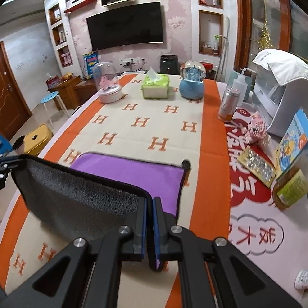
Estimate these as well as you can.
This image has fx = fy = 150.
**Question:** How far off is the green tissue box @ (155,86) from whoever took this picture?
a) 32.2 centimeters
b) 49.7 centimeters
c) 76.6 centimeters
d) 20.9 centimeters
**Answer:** b

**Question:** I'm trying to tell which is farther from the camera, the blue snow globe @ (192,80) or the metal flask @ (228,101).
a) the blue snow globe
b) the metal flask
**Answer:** a

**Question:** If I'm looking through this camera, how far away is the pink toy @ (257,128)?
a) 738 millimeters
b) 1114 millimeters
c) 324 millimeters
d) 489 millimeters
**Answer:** c

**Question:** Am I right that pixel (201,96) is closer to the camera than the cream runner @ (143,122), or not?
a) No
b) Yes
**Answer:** a

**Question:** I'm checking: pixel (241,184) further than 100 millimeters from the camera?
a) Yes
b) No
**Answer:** a

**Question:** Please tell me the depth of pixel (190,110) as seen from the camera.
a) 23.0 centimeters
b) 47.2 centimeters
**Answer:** b

